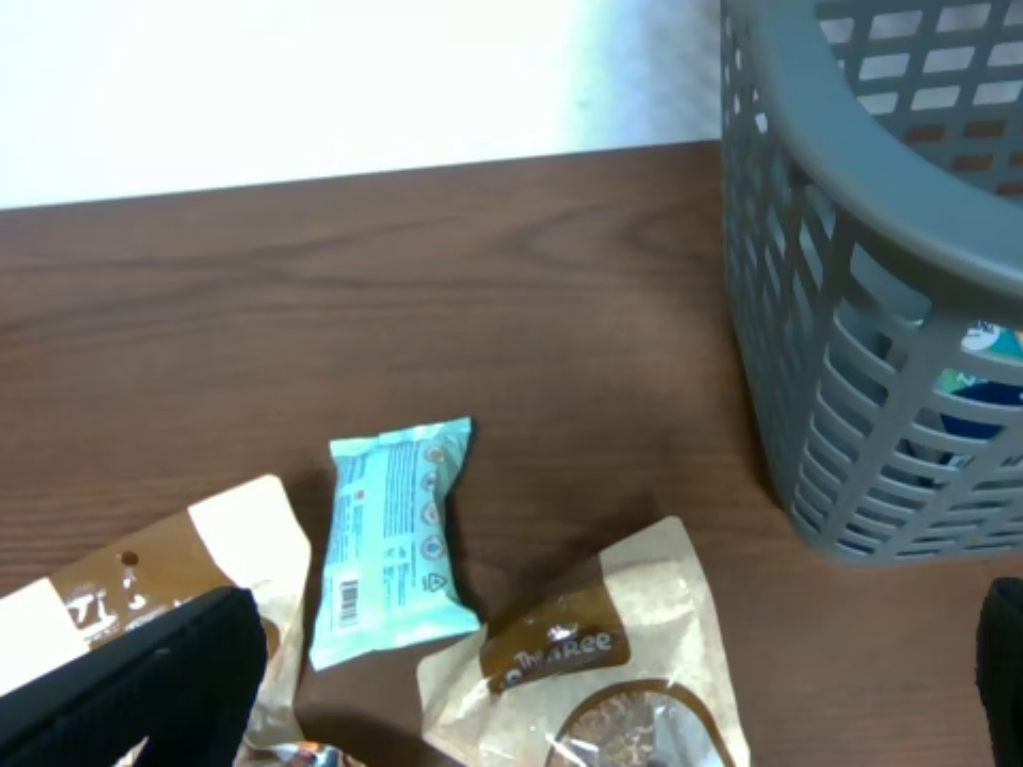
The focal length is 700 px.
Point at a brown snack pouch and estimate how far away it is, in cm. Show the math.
Location: (587, 682)
Edges: (424, 709), (719, 639)
Span in the image = √((719 - 424)² + (709 - 639)²) = 303 px
True span ≈ 14.5 cm
Distance = focal length · true span / span in the image = 700 · 14.5 / 303 = 33.5 cm
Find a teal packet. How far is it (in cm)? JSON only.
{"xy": [393, 606], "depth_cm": 34.4}
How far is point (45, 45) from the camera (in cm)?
47.8
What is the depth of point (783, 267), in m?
0.255
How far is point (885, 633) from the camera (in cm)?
35.1
